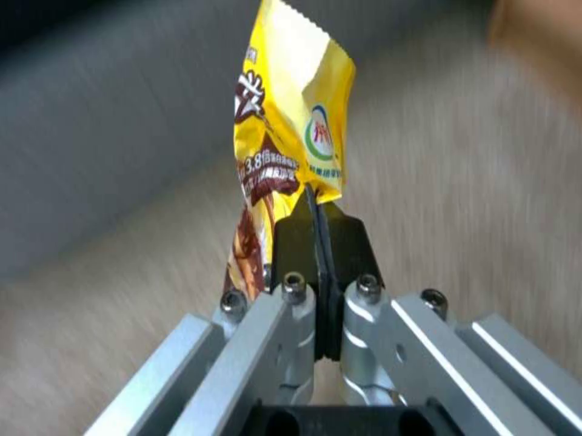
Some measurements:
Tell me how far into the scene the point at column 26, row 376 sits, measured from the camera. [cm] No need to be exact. 33 cm.
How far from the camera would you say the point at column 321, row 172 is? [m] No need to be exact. Close to 0.13 m.
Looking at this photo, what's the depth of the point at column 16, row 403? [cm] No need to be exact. Somewhere near 32 cm.
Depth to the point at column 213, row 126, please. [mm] I'd say 360 mm.
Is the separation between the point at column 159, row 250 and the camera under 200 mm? No.
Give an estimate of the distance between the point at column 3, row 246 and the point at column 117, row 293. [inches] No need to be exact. I'd say 5 in.
